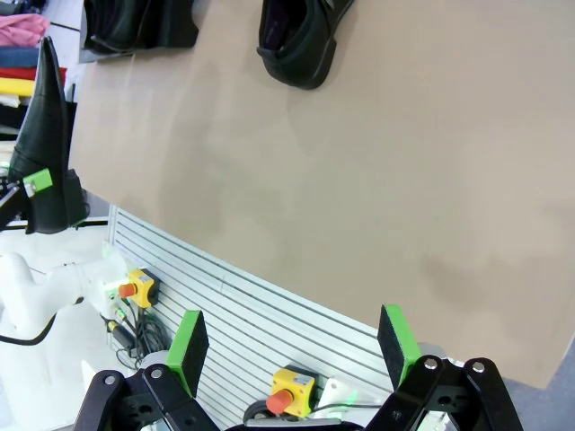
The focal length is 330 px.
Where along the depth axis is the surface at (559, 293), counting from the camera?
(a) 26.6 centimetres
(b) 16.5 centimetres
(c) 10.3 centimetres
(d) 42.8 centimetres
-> (a)
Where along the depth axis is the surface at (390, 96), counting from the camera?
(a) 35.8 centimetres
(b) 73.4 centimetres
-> (a)
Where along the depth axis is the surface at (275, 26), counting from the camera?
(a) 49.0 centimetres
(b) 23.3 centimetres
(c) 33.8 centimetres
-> (c)
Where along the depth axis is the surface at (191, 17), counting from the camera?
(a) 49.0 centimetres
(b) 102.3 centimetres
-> (a)
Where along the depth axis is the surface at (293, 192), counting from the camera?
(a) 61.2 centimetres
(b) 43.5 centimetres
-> (b)
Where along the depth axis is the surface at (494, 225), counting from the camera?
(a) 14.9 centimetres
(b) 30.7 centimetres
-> (b)
